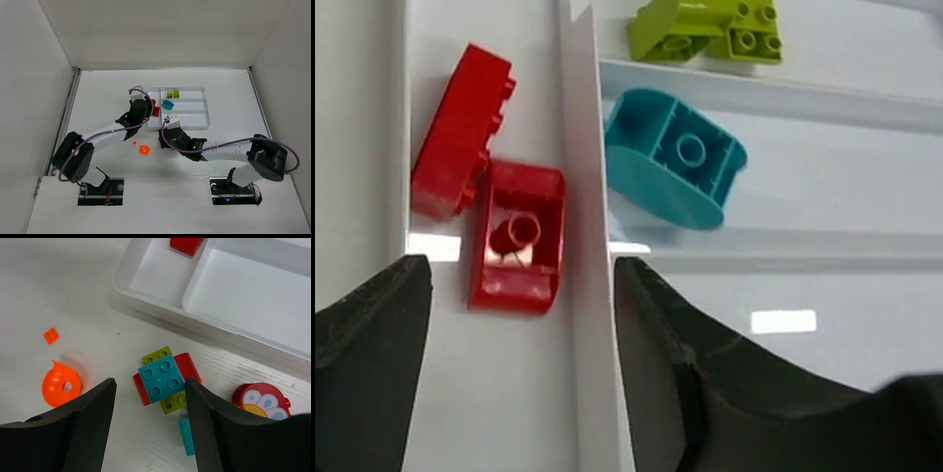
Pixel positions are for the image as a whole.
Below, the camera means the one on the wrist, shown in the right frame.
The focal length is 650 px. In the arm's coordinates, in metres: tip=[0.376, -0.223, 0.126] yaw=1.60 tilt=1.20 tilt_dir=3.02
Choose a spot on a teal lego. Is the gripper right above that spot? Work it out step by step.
Teal lego: at (676, 155)
Where the gripper would land: (440, 318)
Offset right in the picture ~ 0.083 m
Offset up in the picture ~ 0.062 m
Picture right, in the arm's axes = (cos(yaw), sin(yaw)) = (cos(1.60), sin(1.60)) = (-0.029, 1.000)
Picture up, in the arm's axes = (-sin(yaw), cos(yaw)) = (-1.000, -0.029)
Move = offset right * picture right + offset up * picture up = 0.083 * (-0.029, 1.000) + 0.062 * (-1.000, -0.029) = (-0.064, 0.081) m
Goal = tip + move = (0.376, -0.223) + (-0.064, 0.081) = (0.312, -0.142) m
Distance to move = sqrt((-0.064)**2 + 0.081**2) = 0.103 m
Lined up (within 0.02 m)? 0.103 >= 0.02, so no
